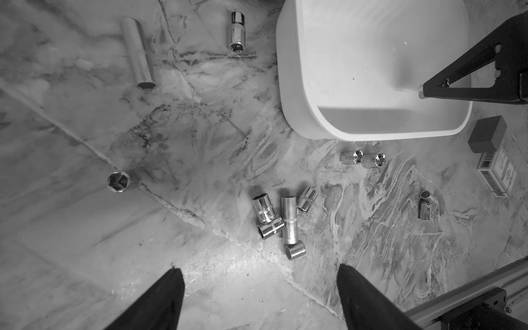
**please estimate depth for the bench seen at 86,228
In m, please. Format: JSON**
{"value_m": 0.15}

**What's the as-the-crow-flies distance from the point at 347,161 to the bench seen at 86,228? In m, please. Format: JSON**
{"value_m": 0.27}

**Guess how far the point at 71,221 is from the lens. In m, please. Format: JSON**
{"value_m": 0.15}

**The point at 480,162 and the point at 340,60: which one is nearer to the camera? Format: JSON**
{"value": "point at 340,60"}

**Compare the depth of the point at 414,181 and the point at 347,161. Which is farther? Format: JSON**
{"value": "point at 414,181"}

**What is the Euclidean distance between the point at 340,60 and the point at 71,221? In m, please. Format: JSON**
{"value_m": 0.32}

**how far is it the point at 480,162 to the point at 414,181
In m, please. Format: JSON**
{"value_m": 0.19}

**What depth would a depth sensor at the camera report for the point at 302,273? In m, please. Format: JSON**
{"value_m": 0.22}

